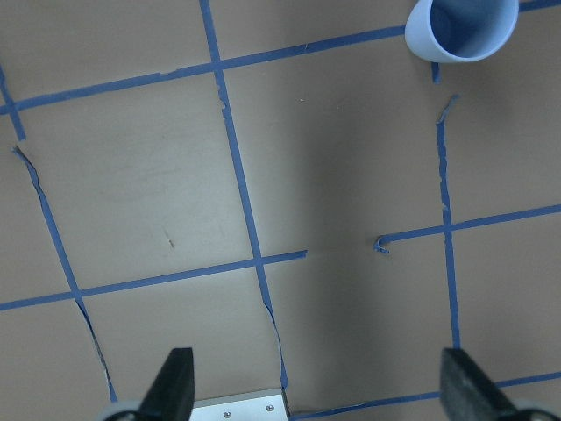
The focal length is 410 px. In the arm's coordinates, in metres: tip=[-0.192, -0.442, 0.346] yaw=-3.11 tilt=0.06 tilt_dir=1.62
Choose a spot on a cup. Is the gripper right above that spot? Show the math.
Cup: pixel (447, 31)
Going straight down, the gripper lands at: (292, 212)
Gap right in the image ≈ 0.178 m
Gap up in the image ≈ 0.209 m
Image right, in the arm's axes = (cos(yaw), sin(yaw)) = (cos(-3.11), sin(-3.11)) = (-1.000, -0.032)
Image up, in the arm's axes = (-sin(yaw), cos(yaw)) = (0.032, -1.000)
Move = gap right × image right + gap up × image up = 0.178 × (-1.000, -0.032) + 0.209 × (0.032, -1.000) = (-0.171, -0.215) m
Target = tip + move = (-0.192, -0.442) + (-0.171, -0.215) = (-0.363, -0.657) m
Distance to move = √((-0.171)² + (-0.215)²) = 0.275 m
Lined up (within 0.02 m)? 0.275 ≥ 0.02, so no
